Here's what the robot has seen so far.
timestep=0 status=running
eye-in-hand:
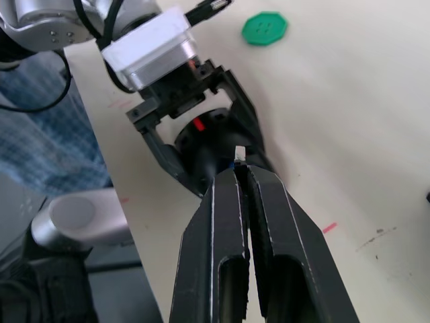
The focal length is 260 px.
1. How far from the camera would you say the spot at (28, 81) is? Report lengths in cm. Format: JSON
{"answer_cm": 84.1}
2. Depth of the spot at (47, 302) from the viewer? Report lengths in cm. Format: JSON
{"answer_cm": 29.2}
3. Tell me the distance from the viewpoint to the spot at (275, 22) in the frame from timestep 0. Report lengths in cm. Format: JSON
{"answer_cm": 27.8}
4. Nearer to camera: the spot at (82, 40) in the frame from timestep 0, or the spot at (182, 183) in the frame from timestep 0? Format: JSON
{"answer": "spot at (182, 183) in the frame from timestep 0"}
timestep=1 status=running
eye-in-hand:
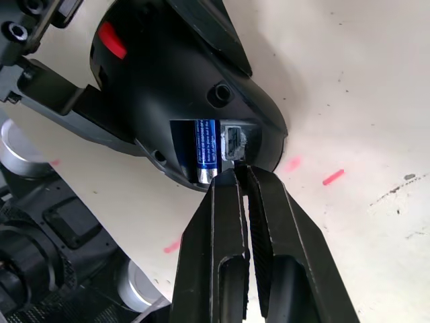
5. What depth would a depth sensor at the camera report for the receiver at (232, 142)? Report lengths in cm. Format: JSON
{"answer_cm": 11.4}
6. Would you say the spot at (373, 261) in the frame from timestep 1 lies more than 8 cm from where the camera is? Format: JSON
{"answer": true}
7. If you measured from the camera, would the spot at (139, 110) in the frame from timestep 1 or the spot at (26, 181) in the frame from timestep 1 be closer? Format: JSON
{"answer": "spot at (139, 110) in the frame from timestep 1"}
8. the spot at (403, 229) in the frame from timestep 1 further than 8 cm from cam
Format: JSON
{"answer": true}
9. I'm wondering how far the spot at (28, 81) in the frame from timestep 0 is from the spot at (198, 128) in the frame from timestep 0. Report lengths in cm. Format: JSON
{"answer_cm": 88.9}
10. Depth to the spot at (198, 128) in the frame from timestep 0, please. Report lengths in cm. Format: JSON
{"answer_cm": 21.2}
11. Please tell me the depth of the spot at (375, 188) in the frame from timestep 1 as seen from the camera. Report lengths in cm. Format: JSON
{"answer_cm": 12.2}
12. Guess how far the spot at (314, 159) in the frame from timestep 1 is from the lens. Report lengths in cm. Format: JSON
{"answer_cm": 12.7}
